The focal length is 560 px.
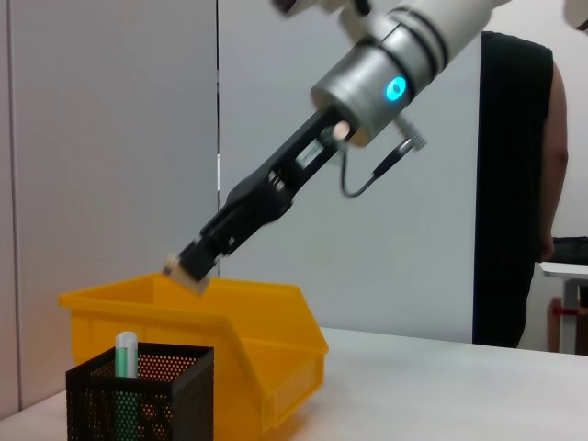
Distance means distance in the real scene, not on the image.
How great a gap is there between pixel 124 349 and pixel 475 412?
36.8 cm

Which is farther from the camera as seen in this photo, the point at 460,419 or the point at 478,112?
the point at 478,112

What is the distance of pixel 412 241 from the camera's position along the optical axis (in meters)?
0.832

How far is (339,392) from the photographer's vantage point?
0.614m

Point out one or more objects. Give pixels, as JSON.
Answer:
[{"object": "beige eraser", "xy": [183, 275]}]

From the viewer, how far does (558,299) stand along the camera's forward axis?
2.692 metres

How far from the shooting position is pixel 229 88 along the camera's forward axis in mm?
900

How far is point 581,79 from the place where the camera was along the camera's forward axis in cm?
244.2

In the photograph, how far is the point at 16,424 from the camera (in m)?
0.530

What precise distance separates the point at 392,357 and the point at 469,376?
101 millimetres

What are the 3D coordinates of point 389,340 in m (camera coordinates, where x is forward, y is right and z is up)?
(0.813, 0.147, -0.171)

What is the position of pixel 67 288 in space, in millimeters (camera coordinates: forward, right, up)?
(611, -239, -71)

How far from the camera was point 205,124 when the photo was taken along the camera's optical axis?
87.4 cm

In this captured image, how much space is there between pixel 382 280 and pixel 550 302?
2187mm

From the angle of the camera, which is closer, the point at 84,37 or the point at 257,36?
the point at 84,37

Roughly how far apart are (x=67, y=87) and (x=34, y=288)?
0.700ft

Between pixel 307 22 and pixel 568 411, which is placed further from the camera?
pixel 307 22

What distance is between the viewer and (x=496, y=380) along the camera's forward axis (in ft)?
2.157
